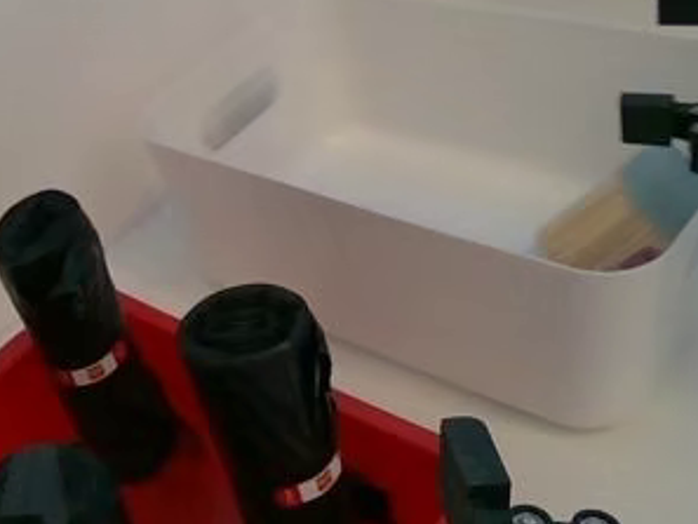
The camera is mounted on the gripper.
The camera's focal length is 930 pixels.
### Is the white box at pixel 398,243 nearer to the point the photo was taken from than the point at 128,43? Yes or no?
Yes.

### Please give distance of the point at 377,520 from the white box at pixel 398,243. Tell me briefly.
About 12.2 cm, straight-line.

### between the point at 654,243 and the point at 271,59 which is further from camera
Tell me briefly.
The more distant is the point at 271,59.

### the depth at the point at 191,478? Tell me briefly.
47.1 cm from the camera.

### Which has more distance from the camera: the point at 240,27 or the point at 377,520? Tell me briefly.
The point at 240,27 is further.

